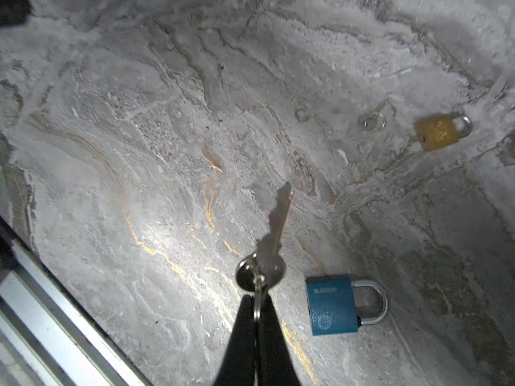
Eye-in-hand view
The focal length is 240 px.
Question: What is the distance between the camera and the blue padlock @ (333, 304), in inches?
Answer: about 7.1 in

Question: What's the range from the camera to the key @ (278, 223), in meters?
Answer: about 0.207 m

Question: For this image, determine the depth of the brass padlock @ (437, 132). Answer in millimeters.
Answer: about 197 mm

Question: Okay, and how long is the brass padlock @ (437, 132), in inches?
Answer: about 1.9 in

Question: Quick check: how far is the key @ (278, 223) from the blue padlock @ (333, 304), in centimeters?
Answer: about 7.1 cm

